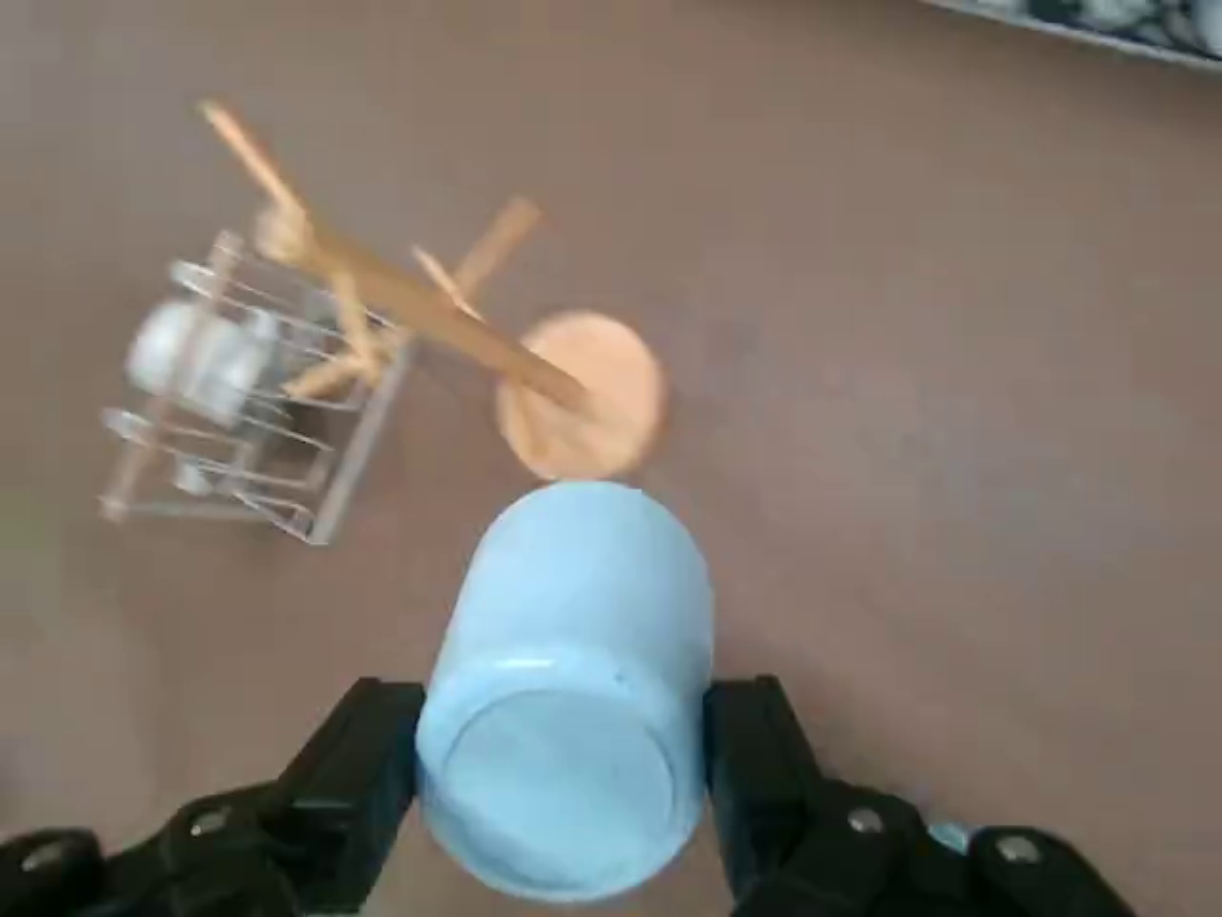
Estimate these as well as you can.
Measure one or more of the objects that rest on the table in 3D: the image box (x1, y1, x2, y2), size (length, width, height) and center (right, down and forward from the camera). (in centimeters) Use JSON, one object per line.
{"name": "wooden mug tree", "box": [202, 101, 664, 480], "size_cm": [32.7, 13.9, 34.3], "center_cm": [-16.9, -8.5, 52.4]}

